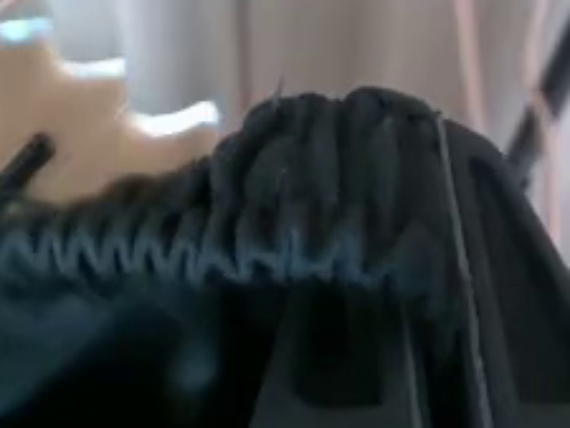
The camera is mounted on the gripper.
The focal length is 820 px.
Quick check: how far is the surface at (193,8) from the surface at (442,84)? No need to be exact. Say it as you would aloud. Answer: Forty centimetres.
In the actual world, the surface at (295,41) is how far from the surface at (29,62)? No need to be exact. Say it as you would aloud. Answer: Sixty-four centimetres.
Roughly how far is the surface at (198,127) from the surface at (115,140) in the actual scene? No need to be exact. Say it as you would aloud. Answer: Fifteen centimetres.
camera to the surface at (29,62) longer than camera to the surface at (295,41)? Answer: Yes.
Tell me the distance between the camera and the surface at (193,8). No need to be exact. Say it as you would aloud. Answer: One hundred twenty-six centimetres.
